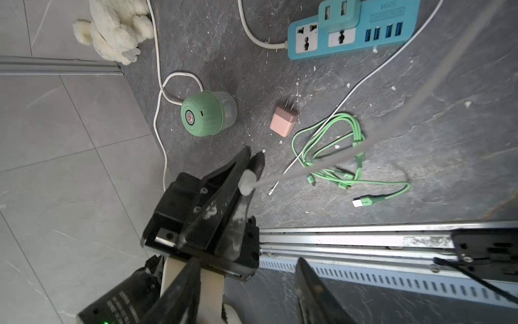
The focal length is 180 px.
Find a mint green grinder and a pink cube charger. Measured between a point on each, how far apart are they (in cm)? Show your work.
Mint green grinder: at (209, 109), depth ≈ 36.1 cm
Pink cube charger: at (285, 116), depth ≈ 34.4 cm
Offset in the image plane ≈ 14.8 cm
Depth offset = 36.1 - 34.4 = 1.7 cm
Straight-line distance = √(offset in the image plane² + depth offset²) = √(14.8² + 1.7²) = 14.9 cm
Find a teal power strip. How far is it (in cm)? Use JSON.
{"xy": [351, 25], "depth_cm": 21.7}
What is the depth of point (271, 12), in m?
0.33
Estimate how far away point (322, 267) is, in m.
0.44
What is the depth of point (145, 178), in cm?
75.8
